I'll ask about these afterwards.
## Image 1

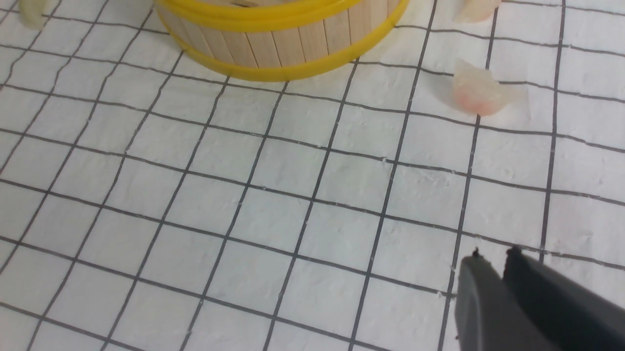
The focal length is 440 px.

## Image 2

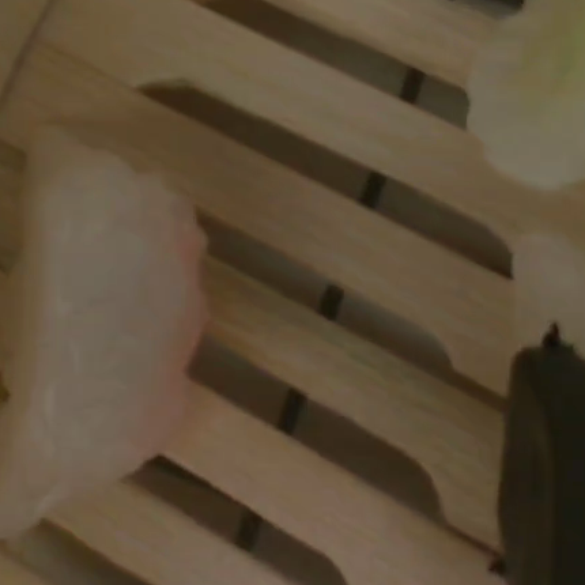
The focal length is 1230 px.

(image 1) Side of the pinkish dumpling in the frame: right.
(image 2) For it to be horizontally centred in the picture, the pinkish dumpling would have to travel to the right.
